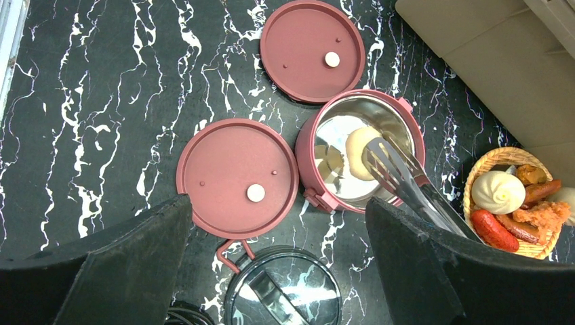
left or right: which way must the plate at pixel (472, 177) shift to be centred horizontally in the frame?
Left.

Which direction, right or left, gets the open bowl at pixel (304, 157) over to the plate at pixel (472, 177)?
Right.

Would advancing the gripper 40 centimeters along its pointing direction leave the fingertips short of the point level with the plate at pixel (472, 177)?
No.

